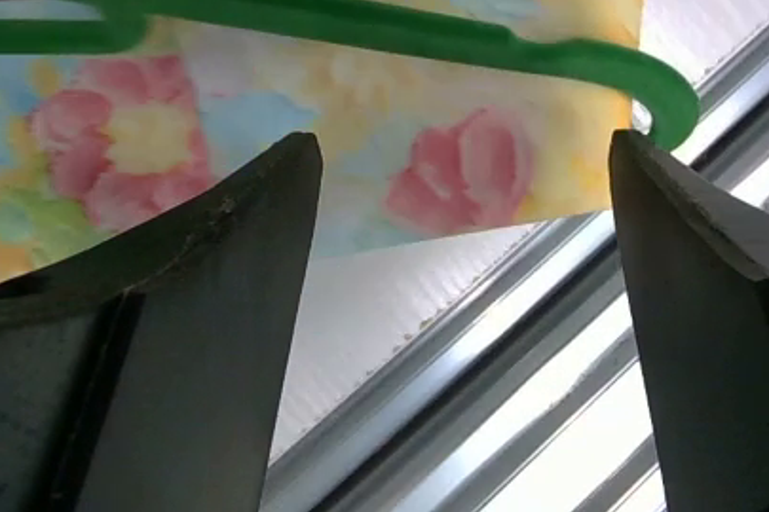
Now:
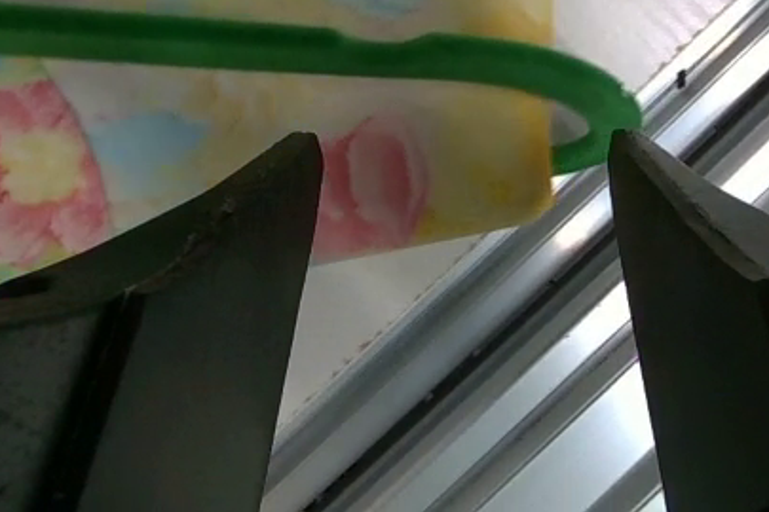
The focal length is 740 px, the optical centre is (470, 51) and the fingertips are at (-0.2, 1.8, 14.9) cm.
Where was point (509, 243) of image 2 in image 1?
[554, 233]
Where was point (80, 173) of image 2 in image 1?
[188, 148]
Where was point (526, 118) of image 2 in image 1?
[616, 116]
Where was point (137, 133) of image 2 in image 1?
[249, 113]
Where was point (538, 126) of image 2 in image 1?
[622, 124]
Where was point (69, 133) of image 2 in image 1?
[183, 108]
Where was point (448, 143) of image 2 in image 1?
[553, 134]
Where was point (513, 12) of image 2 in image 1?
[617, 27]
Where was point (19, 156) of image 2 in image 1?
[129, 128]
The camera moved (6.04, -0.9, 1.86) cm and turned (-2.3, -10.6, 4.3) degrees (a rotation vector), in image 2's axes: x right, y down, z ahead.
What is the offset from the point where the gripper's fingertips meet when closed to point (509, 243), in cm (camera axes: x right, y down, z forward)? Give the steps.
Same point in image 1: (554, 233)
Lens distortion: small
Without the rotation = (554, 233) rotated by (2.3, 10.6, -4.3) degrees = (709, 196)
Disparity in x = 709 - 509 = 200 px
Pixels from centre = 709 - 470 = 239 px
Depth = (focal length * move right - pixels from centre * move ahead) / disparity = (740 * 6.04 - 239 * 1.86) / 200 = (4469.6 - 444.54) / 200 = 4025.06 / 200 = 20.1 cm
Right of the camera = (x - centre x) * depth / focal length = (509 - 470) * 20.1 / 740 = 1.1 cm
Down from the camera = (y - centre y) * depth / focal length = (243 - 51) * 20.1 / 740 = 5.2 cm
From the fingertips = (right, down, depth) - fingertips = (1.1, 5.2, 20.1) - (-0.2, 1.8, 14.9) = (1.3, 3.4, 5.2) cm
Between the fingers? no
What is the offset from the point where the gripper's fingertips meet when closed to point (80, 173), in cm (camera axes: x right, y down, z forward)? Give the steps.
Same point in image 1: (188, 148)
Lens distortion: small
Without the rotation = (188, 148) rotated by (2.3, 10.6, -4.3) degrees = (343, 129)
Disparity in x = 343 - 80 = 263 px
Pixels from centre = 343 - 470 = -127 px
Depth = (focal length * move right - pixels from centre * move ahead) / disparity = (740 * 6.04 - (-127) * 1.86) / 263 = (4469.6 - (-236.22)) / 263 = 4705.82 / 263 = 17.9 cm
Right of the camera = (x - centre x) * depth / focal length = (80 - 470) * 17.9 / 740 = -9.4 cm
Down from the camera = (y - centre y) * depth / focal length = (173 - 51) * 17.9 / 740 = 3.0 cm
From the fingertips = (right, down, depth) - fingertips = (-9.4, 3.0, 17.9) - (-0.2, 1.8, 14.9) = (-9.2, 1.2, 3.0) cm
Between the fingers? no
